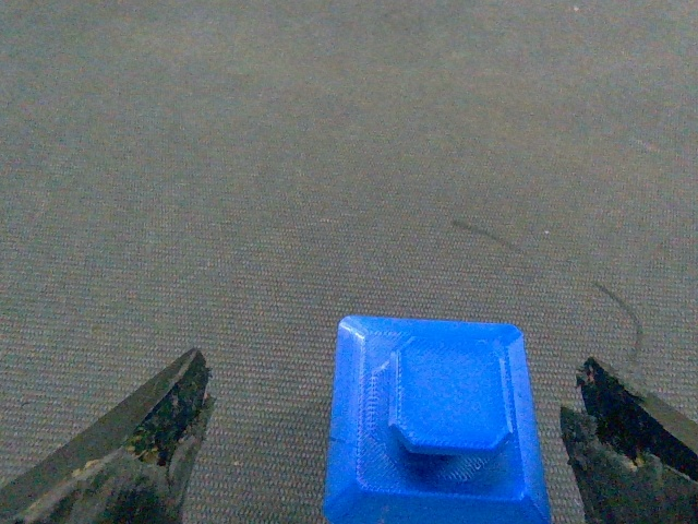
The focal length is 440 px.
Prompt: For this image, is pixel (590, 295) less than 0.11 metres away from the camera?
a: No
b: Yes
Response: a

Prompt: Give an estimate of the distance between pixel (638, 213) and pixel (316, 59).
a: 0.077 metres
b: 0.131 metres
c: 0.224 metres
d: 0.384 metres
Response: c

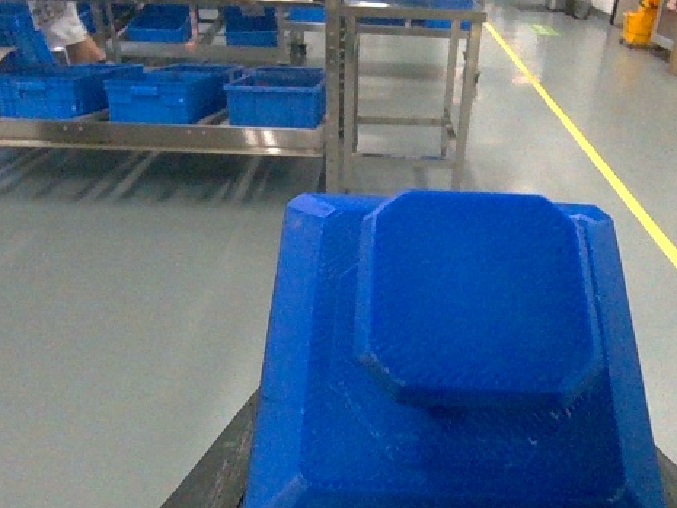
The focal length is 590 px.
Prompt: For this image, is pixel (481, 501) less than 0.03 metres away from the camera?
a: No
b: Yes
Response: a

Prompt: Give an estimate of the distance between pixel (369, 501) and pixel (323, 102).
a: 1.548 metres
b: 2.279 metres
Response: b

